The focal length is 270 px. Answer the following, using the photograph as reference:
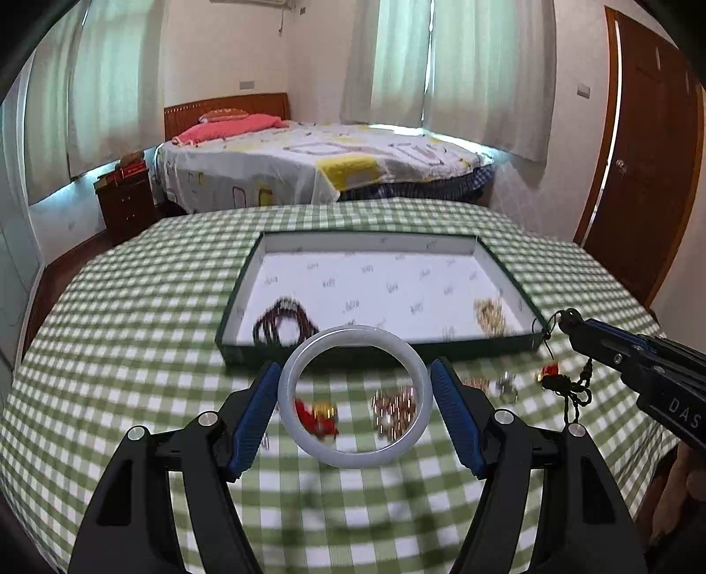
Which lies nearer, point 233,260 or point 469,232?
point 233,260

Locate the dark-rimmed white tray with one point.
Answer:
(375, 354)

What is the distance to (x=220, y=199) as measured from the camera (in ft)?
3.193

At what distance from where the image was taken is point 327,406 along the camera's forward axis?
200 millimetres

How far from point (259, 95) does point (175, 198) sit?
1.541 meters

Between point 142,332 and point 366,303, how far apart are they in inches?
10.83

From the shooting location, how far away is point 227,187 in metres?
0.895

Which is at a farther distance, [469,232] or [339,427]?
[469,232]

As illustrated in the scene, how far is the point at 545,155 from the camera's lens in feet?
4.050

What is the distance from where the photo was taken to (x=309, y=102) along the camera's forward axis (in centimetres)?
219.5

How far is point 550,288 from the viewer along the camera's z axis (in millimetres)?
362

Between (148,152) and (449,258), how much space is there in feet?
7.967

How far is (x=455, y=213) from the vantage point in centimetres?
61.3

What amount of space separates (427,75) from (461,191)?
1.021m

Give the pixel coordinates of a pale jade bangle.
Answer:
[291,380]

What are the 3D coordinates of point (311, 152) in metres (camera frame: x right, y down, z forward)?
(-0.138, -0.442, 0.745)

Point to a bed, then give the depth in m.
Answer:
(309, 164), 0.613 m

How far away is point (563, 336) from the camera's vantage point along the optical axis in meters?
0.277

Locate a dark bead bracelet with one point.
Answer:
(283,325)

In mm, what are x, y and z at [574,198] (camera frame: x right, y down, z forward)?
(1404, -628, 1235)

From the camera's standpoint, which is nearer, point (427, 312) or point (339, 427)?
point (339, 427)
